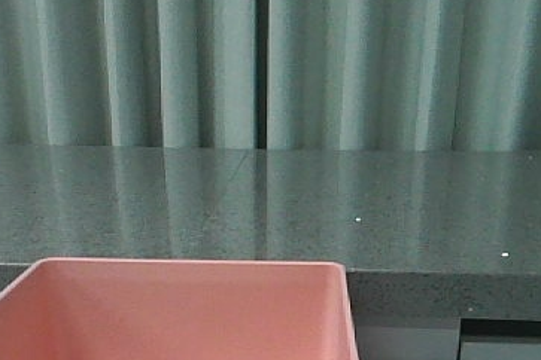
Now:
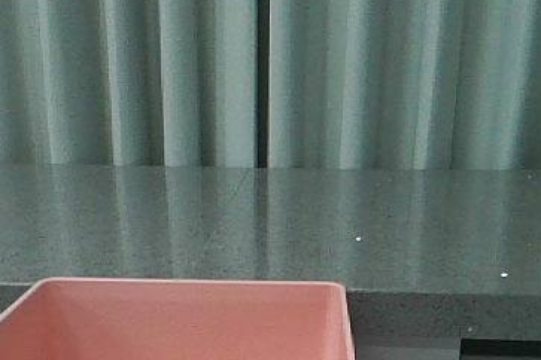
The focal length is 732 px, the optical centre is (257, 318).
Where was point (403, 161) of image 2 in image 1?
[403, 143]
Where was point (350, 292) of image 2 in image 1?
[350, 272]
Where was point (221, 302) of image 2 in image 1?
[220, 282]
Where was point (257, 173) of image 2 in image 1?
[256, 154]
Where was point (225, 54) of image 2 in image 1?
[224, 34]
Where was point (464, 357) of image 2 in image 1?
[464, 337]
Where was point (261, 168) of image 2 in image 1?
[260, 150]
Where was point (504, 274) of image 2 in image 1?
[505, 254]
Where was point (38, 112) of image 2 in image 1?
[35, 93]
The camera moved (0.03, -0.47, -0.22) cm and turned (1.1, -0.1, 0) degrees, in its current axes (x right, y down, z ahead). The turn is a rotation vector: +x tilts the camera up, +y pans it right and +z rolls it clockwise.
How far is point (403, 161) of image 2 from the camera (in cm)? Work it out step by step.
Same point in image 1: (403, 143)
Lens distortion: small
Corrected for the turn = (403, 143) rotated by (-1.1, 0.1, 0) degrees = (404, 158)
Disparity in y = 158 − 161 = -3 px, too small to triangulate
Depth ≈ 117.1 cm
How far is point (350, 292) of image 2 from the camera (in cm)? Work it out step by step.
Same point in image 1: (350, 272)
Lens distortion: small
Corrected for the turn = (350, 272) rotated by (-1.1, 0.1, 0) degrees = (351, 286)
Disparity in y = 286 − 292 = -6 px, too small to triangulate
Depth ≈ 58.6 cm
